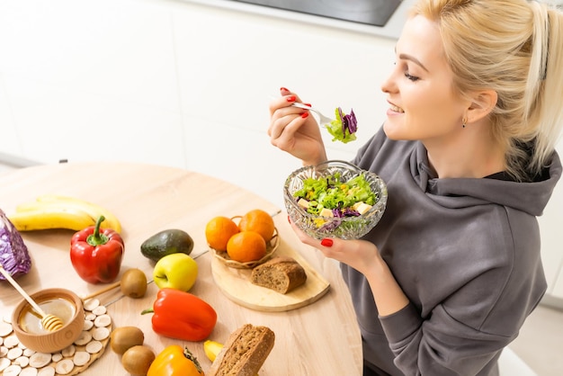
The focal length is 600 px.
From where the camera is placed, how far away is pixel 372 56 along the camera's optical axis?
7.41ft

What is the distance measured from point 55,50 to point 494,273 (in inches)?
92.9

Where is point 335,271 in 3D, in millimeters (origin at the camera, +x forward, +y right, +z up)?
(1508, 137, -209)

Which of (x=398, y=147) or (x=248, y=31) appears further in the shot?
(x=248, y=31)

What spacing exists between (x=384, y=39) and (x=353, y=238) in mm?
1154

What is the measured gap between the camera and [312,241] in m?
1.31

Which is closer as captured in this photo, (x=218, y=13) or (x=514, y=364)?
(x=514, y=364)

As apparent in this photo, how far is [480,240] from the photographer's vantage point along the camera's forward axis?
124cm

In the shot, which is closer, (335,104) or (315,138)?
(315,138)

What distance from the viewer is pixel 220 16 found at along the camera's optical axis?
95.7 inches

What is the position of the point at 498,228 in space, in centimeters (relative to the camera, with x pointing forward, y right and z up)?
(123, 44, -8)

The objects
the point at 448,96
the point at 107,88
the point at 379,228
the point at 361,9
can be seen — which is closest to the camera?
the point at 448,96

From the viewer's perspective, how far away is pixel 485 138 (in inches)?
49.9

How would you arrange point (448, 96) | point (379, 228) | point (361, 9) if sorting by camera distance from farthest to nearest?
point (361, 9), point (379, 228), point (448, 96)

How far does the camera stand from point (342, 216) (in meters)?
1.26

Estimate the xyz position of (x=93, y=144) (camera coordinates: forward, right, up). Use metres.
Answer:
(3.11, -0.98, 0.23)

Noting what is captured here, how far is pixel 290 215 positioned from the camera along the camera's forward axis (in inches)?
51.8

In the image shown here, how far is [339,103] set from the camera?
2.42m

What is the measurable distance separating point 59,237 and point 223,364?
0.65m

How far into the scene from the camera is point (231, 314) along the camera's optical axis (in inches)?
54.6

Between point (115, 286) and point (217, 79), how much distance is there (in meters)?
1.36

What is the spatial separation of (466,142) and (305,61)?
1220 millimetres

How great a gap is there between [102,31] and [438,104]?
1.93 m
